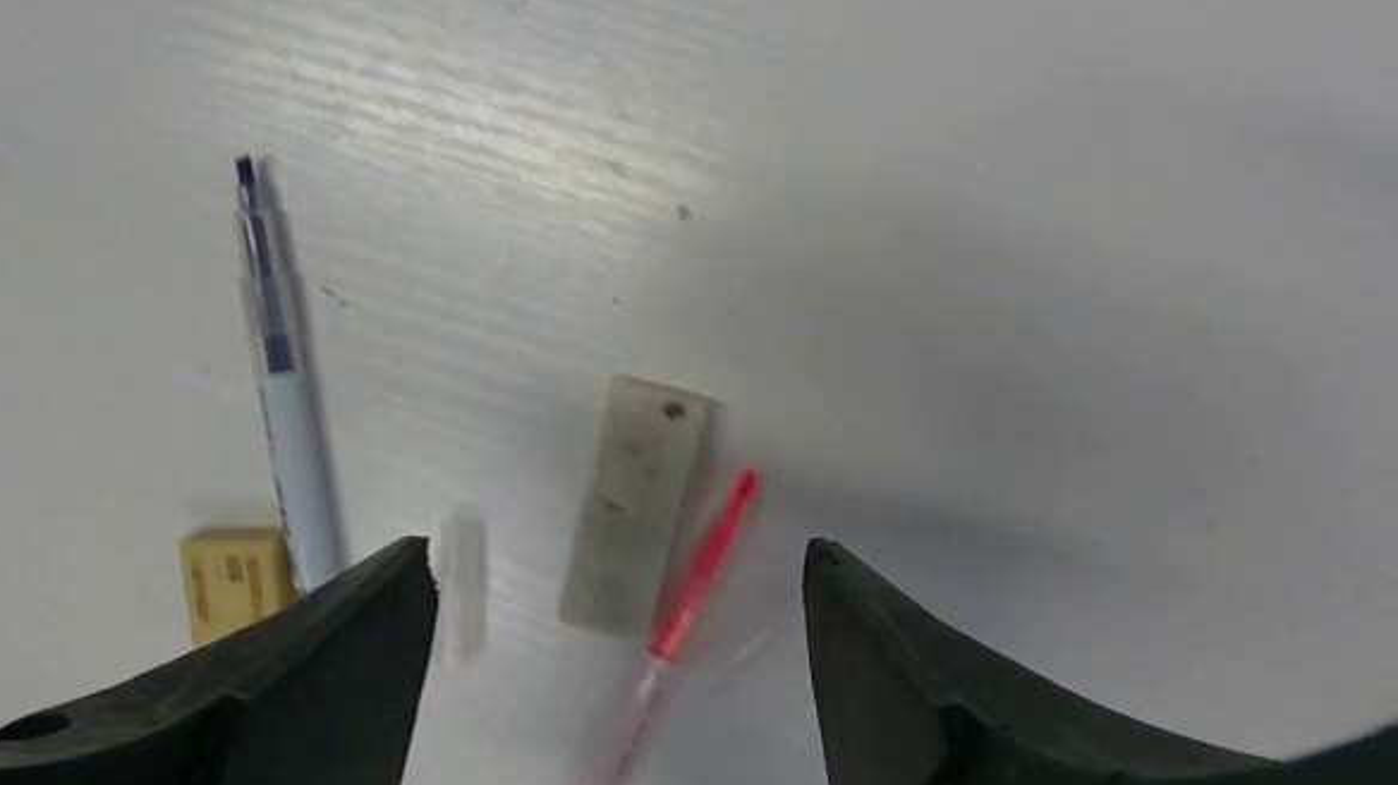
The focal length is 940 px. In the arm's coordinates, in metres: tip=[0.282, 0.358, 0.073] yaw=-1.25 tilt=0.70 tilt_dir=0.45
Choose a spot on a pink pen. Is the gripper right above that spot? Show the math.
Pink pen: at (602, 783)
Spot straight below the gripper: (651, 493)
Gap right in the image ≈ -0.012 m
Gap up in the image ≈ -0.072 m
Image right, in the arm's axes = (cos(yaw), sin(yaw)) = (cos(-1.25), sin(-1.25)) = (0.315, -0.949)
Image up, in the arm's axes = (-sin(yaw), cos(yaw)) = (0.949, 0.315)
Move = gap right × image right + gap up × image up = -0.012 × (0.315, -0.949) + (-0.072) × (0.949, 0.315) = (-0.072, -0.011) m
Target = tip + move = (0.282, 0.358) + (-0.072, -0.011) = (0.210, 0.347) m
Length of the move = √((-0.072)² + (-0.011)²) = 0.073 m
Lined up (within 0.02 m)? 0.073 ≥ 0.02, so no
